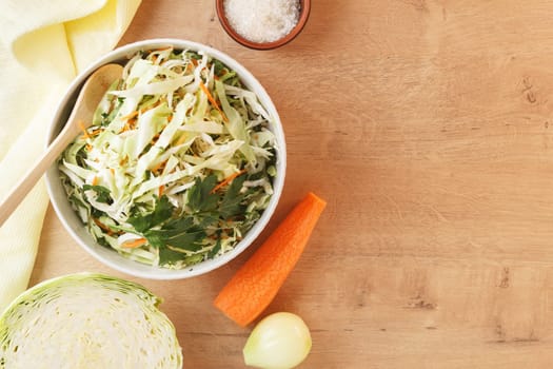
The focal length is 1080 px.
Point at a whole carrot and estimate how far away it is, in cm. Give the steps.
Location: (270, 264)
Edge pixels: (230, 317), (319, 198)
Apparent size = sqrt((319 - 230)^2 + (317 - 198)^2) = 149 px
Actual size: about 12.8 cm
Depth = focal length * actual size / apparent size = 1080 * 12.8 / 149 = 92.8 cm
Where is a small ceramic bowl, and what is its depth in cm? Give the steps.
Location: (76, 220)
Edge pixels: (97, 258), (230, 58)
Apparent size = sqrt((230 - 97)^2 + (258 - 58)^2) = 240 px
Actual size: about 19.3 cm
Depth = focal length * actual size / apparent size = 1080 * 19.3 / 240 = 86.8 cm
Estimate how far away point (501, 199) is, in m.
0.972
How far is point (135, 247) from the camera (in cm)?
87.3
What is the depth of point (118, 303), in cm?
91.9
